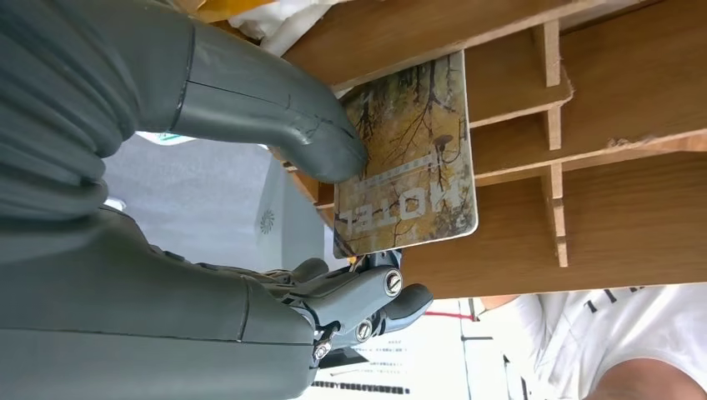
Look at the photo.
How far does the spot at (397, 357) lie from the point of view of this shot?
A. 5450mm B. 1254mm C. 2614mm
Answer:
A.
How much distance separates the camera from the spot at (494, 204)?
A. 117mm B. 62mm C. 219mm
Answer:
C.
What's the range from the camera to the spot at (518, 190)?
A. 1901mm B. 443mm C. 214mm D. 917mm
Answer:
C.
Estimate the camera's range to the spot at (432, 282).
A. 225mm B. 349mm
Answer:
A.
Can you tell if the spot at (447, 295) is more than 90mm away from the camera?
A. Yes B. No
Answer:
A.
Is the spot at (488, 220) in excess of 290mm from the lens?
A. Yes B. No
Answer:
B.
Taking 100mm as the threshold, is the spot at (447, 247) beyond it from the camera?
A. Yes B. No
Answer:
A.
